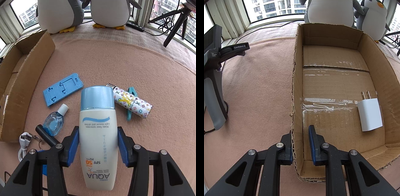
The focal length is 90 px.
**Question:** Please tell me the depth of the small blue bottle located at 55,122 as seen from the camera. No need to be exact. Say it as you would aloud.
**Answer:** Thirteen centimetres

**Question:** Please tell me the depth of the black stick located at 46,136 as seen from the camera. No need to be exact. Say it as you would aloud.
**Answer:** Thirteen centimetres

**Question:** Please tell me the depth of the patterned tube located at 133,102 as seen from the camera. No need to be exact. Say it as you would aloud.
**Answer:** Thirteen centimetres

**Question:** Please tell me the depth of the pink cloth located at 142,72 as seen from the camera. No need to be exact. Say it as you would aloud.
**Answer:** Seventeen centimetres

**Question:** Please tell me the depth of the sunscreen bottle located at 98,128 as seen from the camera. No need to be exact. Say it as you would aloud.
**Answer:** Ten centimetres

